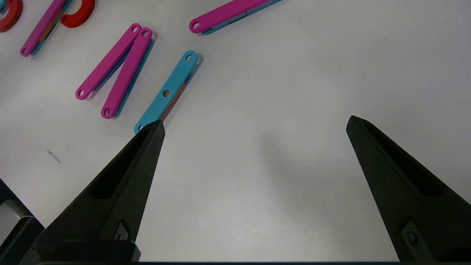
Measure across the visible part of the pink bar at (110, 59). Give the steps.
Actual size ≈ 12.9 cm
Edge pixels: (78, 98), (140, 25)
Size in pixels = √((140 − 78)² + (98 − 25)²) = 96 px
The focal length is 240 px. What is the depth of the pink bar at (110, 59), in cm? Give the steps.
Distance = focal length × actual size ÷ size in pixels = 240 × 12.9 ÷ 96 = 32.2 cm
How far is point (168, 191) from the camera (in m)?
0.261
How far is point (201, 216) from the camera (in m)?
0.245
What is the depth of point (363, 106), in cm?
22.8
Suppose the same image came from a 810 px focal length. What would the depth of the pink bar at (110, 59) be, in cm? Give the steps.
Distance = focal length × actual size ÷ size in pixels = 810 × 12.9 ÷ 96 = 108.8 cm
